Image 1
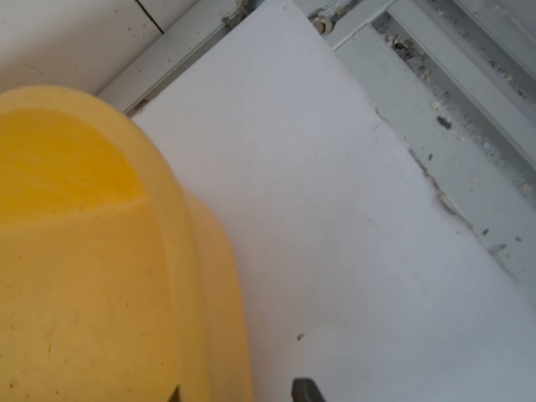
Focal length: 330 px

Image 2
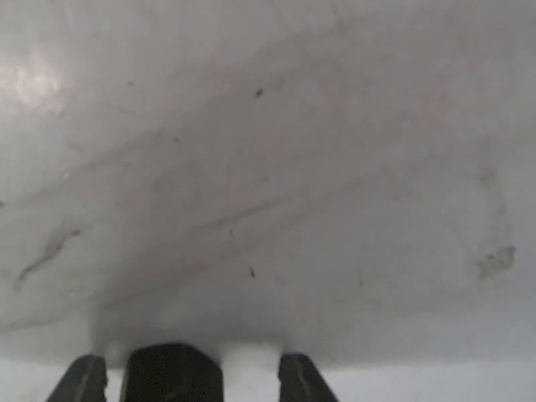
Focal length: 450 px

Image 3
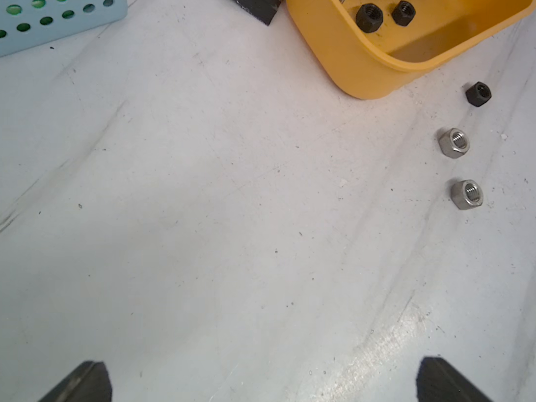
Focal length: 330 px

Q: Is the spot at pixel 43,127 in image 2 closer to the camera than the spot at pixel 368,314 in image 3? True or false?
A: True.
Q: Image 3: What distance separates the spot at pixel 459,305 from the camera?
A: 0.289 m.
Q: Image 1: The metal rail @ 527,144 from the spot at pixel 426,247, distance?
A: 0.061 m.
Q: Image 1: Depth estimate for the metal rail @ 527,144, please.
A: 0.133 m.
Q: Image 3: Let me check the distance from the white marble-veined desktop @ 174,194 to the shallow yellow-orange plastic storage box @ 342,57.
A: 0.171 m.
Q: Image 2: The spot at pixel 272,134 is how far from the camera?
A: 0.072 m.
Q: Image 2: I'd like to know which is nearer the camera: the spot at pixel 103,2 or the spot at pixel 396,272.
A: The spot at pixel 103,2.
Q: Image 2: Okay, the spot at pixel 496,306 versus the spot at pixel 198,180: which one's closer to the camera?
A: The spot at pixel 198,180.
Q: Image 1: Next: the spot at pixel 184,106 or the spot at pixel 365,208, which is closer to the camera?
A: The spot at pixel 365,208.
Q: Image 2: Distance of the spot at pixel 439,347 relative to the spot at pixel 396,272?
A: 0.025 m.
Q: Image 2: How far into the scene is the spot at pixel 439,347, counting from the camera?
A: 0.109 m.
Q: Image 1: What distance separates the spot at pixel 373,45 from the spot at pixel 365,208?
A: 0.072 m.
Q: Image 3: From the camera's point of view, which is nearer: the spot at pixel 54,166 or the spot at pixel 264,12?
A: The spot at pixel 54,166.
